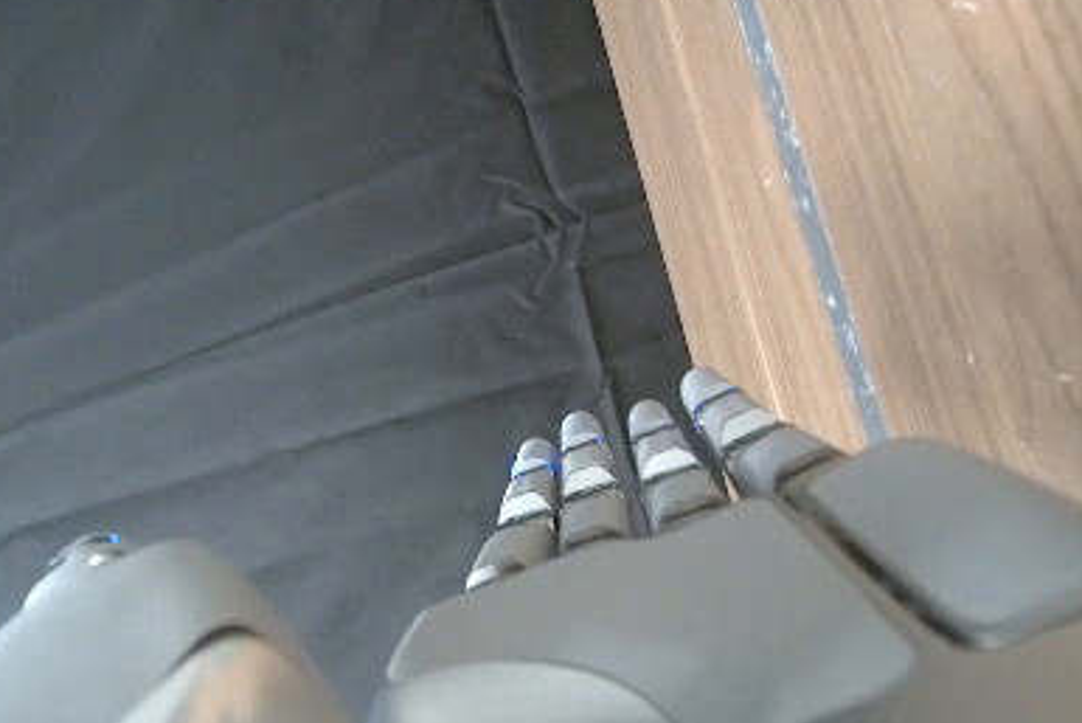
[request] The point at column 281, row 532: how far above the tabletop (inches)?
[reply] 14.5 inches
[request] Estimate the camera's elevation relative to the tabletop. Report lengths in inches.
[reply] 4.6 inches
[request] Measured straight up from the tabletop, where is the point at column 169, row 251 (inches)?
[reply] 16.8 inches
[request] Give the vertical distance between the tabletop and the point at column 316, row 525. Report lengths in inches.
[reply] 13.2 inches
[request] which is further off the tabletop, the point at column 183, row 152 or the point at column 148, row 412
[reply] The point at column 148, row 412
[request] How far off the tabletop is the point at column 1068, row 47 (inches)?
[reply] 0.0 inches
